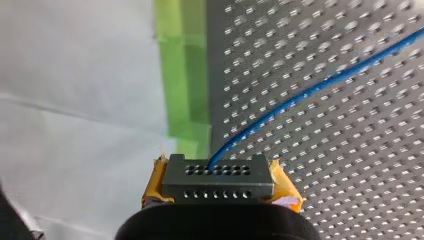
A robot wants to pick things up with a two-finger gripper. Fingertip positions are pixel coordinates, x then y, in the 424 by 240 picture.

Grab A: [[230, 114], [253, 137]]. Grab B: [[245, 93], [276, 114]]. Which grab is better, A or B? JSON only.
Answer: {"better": "A", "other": "misses"}

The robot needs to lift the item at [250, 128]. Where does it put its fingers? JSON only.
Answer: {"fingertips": [[221, 122], [250, 141]]}

